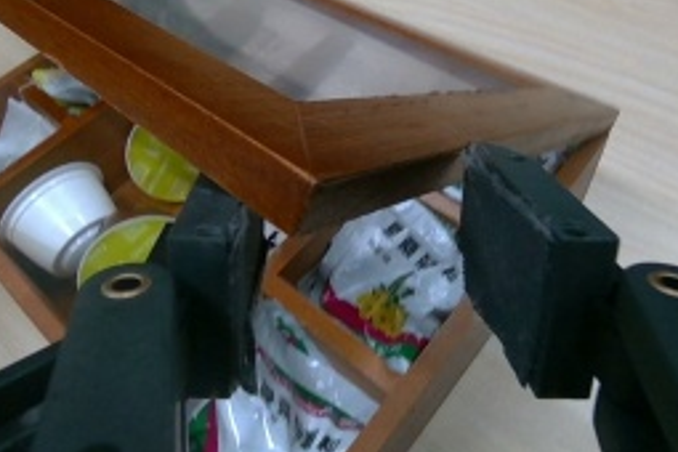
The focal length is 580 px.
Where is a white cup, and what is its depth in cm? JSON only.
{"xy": [54, 222], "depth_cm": 24.4}
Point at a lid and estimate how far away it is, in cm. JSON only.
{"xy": [171, 46], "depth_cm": 10.7}
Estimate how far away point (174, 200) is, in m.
0.27
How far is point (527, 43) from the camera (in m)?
0.34
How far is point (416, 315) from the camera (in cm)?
19.6
